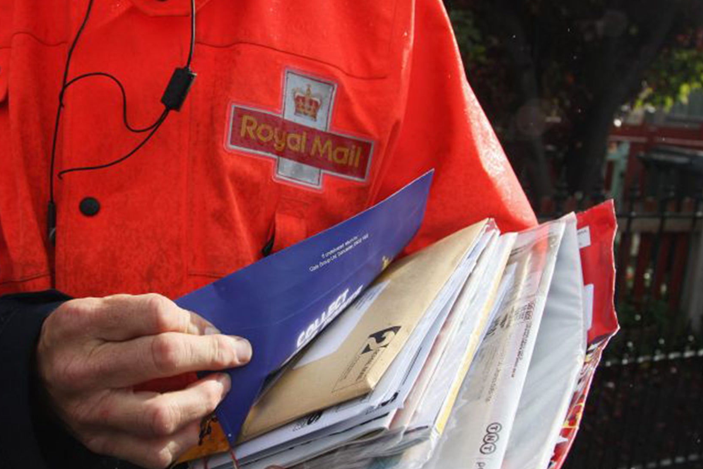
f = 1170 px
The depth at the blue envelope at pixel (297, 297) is 60 cm.
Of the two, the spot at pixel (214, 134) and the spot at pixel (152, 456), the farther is the spot at pixel (214, 134).
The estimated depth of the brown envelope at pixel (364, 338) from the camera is 60 cm.
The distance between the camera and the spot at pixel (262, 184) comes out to 68 cm.
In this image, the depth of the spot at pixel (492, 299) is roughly 65 cm.
